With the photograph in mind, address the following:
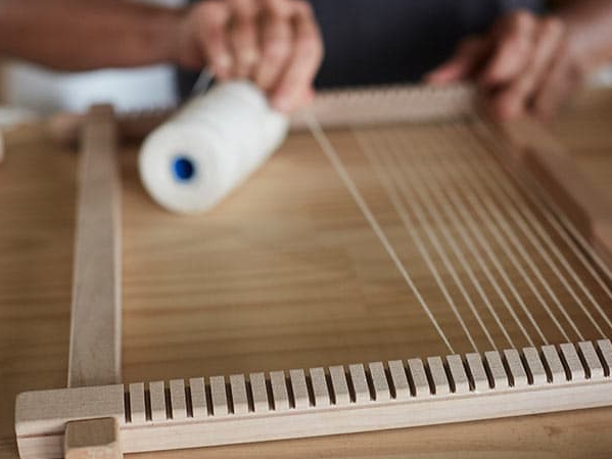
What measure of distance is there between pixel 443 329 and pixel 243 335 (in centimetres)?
13

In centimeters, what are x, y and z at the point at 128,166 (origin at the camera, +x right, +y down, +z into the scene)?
(-16, -6, 87)

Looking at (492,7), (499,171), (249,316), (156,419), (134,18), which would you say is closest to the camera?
(156,419)

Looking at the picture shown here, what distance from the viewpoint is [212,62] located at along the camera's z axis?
0.88 meters

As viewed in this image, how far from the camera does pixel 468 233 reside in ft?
2.45

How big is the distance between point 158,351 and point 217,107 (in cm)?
25

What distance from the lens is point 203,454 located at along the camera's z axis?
21.5 inches

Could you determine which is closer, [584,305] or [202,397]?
[202,397]

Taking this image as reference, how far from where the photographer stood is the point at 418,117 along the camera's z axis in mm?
928

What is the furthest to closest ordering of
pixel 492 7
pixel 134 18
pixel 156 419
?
pixel 492 7, pixel 134 18, pixel 156 419

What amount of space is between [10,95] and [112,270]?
1.60 metres

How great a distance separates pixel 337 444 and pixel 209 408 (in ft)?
0.25

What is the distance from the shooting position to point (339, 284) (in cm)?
69

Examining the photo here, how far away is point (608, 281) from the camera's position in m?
0.68

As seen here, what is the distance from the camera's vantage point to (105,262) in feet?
2.23

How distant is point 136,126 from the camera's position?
2.92 feet

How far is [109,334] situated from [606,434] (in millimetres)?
306

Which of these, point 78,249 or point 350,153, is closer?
point 78,249

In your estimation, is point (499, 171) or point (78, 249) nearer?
point (78, 249)

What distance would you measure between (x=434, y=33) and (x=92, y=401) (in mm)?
861

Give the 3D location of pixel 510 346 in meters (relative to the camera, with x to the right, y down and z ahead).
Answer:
(0.13, 0.08, 0.62)

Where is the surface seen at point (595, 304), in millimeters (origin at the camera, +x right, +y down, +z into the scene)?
(198, 51, 655)

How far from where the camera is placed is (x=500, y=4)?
1.28 meters
